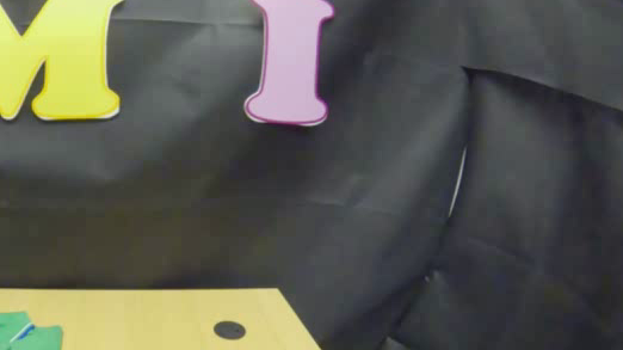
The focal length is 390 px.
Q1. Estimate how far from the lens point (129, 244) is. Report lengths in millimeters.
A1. About 617 mm.

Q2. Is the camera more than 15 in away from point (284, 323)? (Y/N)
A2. Y.

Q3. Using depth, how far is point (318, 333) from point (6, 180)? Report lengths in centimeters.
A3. About 75.2 cm.

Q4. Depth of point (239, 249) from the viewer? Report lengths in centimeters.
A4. About 70.5 cm.

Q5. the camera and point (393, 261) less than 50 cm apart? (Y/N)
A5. N.

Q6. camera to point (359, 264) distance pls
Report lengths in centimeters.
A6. About 81.3 cm.

